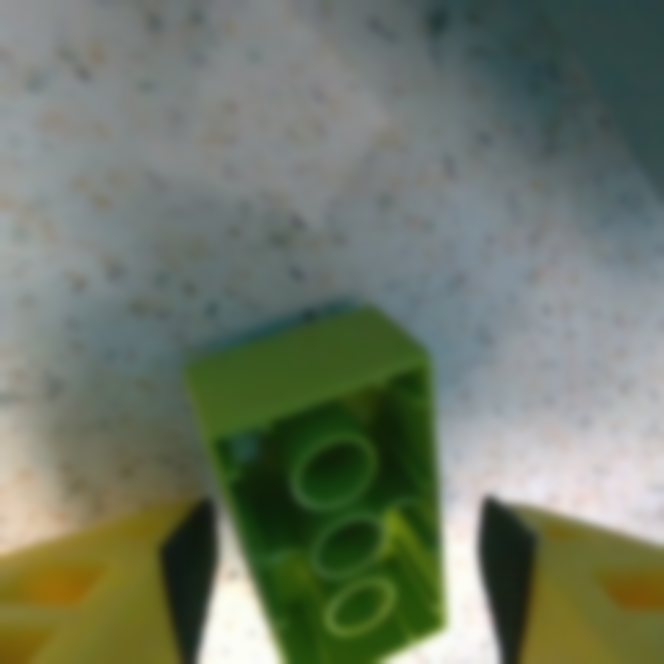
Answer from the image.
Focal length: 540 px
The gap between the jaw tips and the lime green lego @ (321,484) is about 0.7 inches.
